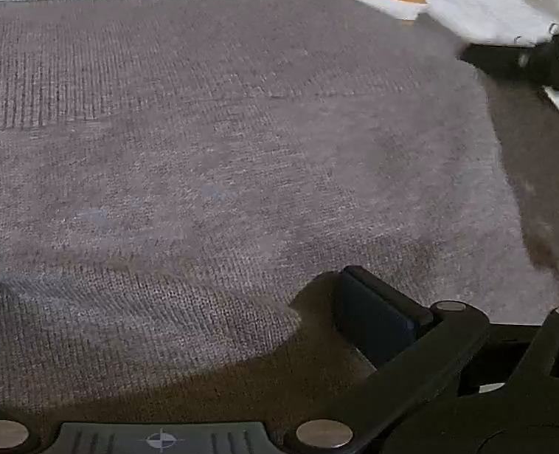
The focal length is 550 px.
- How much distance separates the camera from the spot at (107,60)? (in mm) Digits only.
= 157
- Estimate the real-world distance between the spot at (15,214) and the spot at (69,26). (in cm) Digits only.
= 7.0
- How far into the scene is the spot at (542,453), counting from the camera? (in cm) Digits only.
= 6.1
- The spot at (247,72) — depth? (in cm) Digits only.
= 17.9
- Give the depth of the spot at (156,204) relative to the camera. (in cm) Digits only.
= 14.2
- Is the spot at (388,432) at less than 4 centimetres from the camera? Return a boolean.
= false
